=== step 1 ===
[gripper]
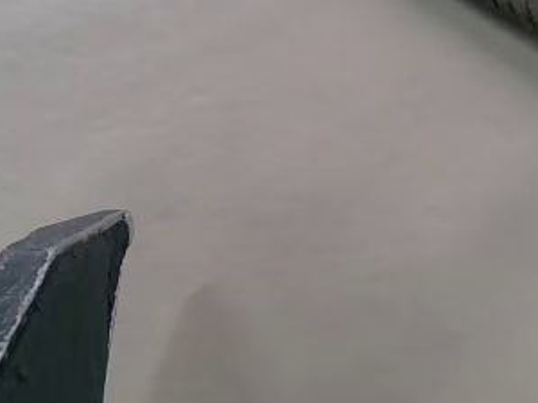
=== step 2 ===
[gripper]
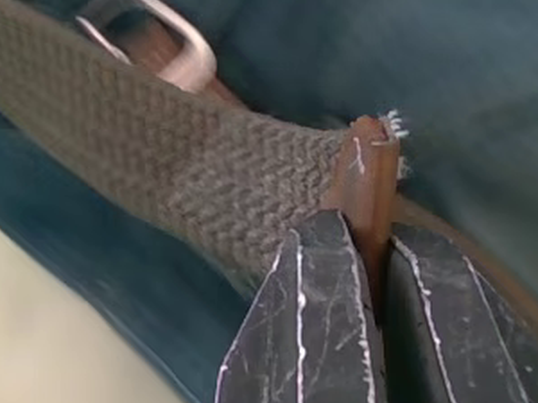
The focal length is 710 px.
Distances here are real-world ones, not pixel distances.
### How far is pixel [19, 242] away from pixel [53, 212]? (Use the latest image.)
0.8 inches.

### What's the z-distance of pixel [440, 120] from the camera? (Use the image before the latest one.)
5.7 inches.

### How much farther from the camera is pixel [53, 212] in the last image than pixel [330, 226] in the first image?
4.8 inches.

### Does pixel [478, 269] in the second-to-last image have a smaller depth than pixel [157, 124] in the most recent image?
Yes.

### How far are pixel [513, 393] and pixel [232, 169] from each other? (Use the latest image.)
3.2 inches.

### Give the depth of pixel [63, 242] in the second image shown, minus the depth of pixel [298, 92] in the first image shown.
3.8 inches.

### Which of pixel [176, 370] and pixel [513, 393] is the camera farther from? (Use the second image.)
Pixel [176, 370].

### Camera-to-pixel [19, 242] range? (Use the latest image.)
10.2 inches.

